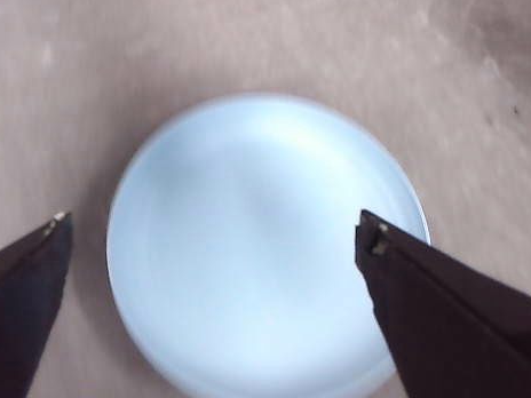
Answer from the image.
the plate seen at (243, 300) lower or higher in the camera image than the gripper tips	lower
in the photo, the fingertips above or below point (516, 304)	above
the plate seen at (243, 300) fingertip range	21 centimetres
